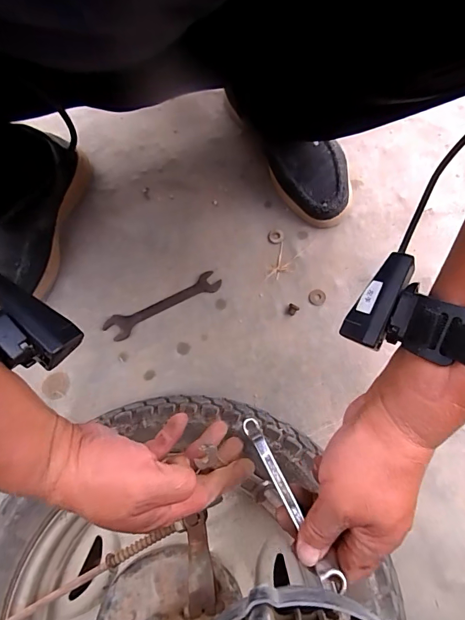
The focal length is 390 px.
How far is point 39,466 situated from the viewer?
241 mm

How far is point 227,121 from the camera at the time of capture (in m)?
0.60

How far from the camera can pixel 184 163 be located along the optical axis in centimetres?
57.5

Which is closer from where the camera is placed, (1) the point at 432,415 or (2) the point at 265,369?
(1) the point at 432,415

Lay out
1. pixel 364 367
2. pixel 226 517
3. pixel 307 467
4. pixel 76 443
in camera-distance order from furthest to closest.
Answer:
pixel 364 367 > pixel 226 517 > pixel 307 467 > pixel 76 443

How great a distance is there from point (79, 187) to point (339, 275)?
1.293 feet

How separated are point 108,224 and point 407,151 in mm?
446

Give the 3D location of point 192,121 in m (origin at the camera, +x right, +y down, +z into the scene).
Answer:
(-0.059, -0.287, 0.597)

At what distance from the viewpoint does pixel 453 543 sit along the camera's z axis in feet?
1.43

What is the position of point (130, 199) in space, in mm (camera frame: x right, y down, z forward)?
(-145, -158, 565)

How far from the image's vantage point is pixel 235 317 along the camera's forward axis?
51.9 centimetres

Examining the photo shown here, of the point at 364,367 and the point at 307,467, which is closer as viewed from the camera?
the point at 307,467

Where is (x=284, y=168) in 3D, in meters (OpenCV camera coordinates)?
(0.070, -0.188, 0.514)

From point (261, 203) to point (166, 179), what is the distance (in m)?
0.14

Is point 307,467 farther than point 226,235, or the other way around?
point 226,235

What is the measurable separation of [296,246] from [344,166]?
12.7 centimetres

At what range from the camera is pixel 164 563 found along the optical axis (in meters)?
0.38

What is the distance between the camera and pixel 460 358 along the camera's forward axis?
21.4 centimetres

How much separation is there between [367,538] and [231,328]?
1.021 feet

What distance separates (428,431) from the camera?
0.751 feet

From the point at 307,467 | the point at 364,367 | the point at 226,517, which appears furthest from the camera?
the point at 364,367

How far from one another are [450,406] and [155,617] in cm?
30.8

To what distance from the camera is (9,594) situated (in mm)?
389
